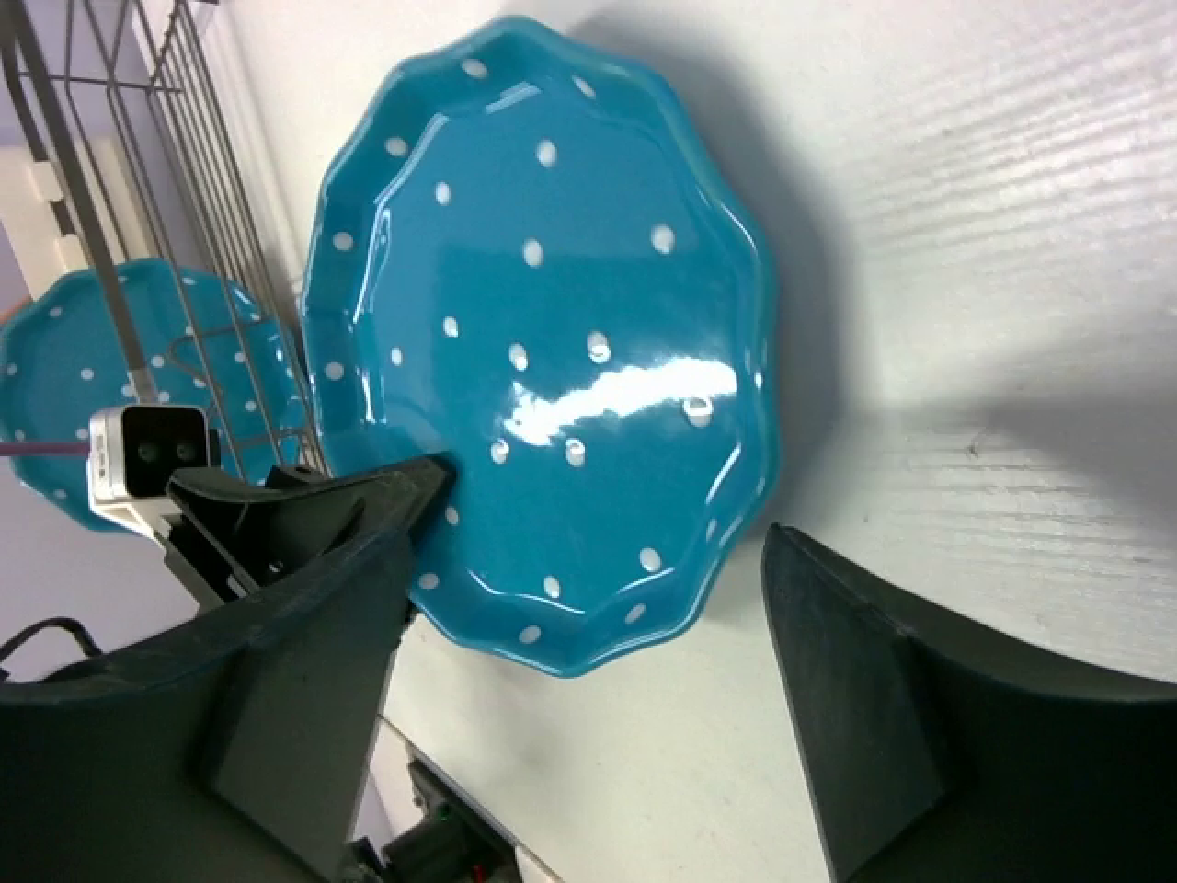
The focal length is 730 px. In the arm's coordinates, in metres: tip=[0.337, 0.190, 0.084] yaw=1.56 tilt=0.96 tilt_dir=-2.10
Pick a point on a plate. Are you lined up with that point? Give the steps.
Plate: pixel (541, 293)
Spot straight below the gripper: (757, 462)
Offset right in the image ≈ -0.086 m
Offset up in the image ≈ 0.027 m
Image right, in the arm's axes = (cos(yaw), sin(yaw)) = (cos(1.56), sin(1.56)) = (0.011, 1.000)
Image up, in the arm's axes = (-sin(yaw), cos(yaw)) = (-1.000, 0.011)
Move = offset right * image right + offset up * image up = -0.086 * (0.011, 1.000) + 0.027 * (-1.000, 0.011) = (-0.028, -0.086) m
New position = tip + move = (0.337, 0.190) + (-0.028, -0.086) = (0.309, 0.104) m
Distance to move = sqrt((-0.028)^2 + (-0.086)^2) = 0.090 m
Lined up (within 0.02 m)? 0.090 >= 0.02, so no
